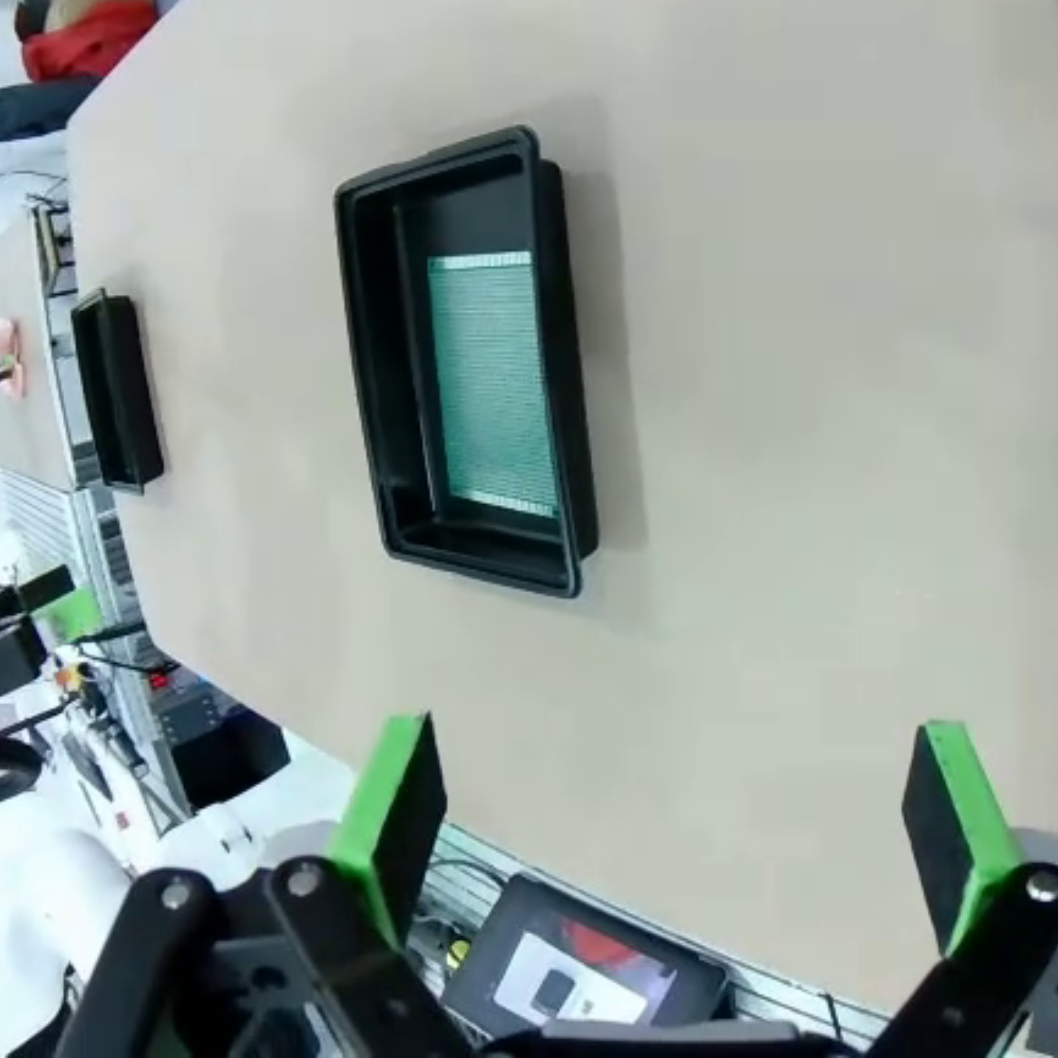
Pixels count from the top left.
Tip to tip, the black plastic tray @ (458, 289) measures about 19.0 cm.
